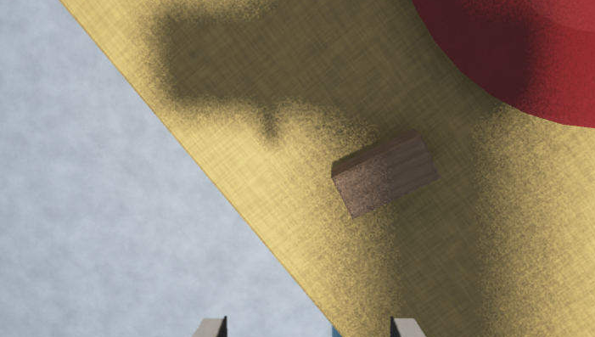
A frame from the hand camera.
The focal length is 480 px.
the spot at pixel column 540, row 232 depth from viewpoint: 311 millimetres.
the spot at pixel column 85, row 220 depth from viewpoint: 1172 millimetres.
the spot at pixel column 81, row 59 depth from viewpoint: 1093 millimetres.
